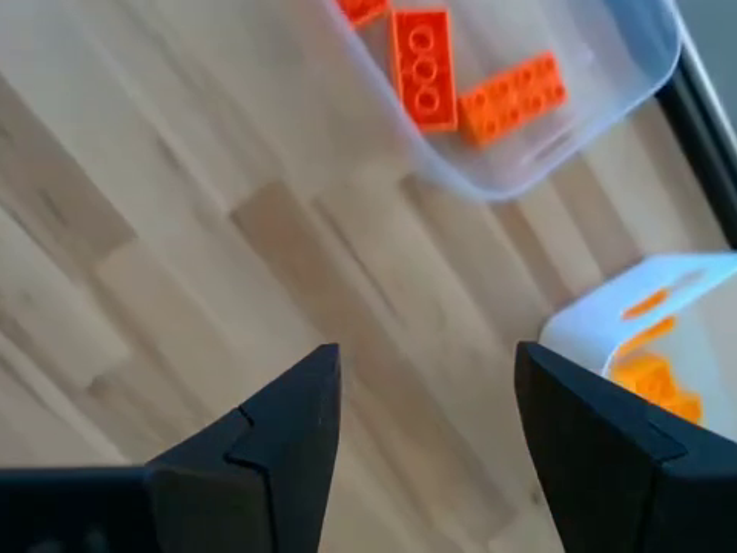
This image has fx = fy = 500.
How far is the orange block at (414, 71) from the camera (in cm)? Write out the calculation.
Real size ~ 3.4 cm
Opposite edges: (393, 73), (452, 68)
Size in pixels = sqrt((452 - 393)**2 + (73 - 68)**2) = 59 px
Distance = focal length * real size / size in pixels = 500 * 3.4 / 59 = 28.8 cm
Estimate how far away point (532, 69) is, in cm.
29.2
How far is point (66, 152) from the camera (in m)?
0.267
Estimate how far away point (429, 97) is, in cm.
28.3
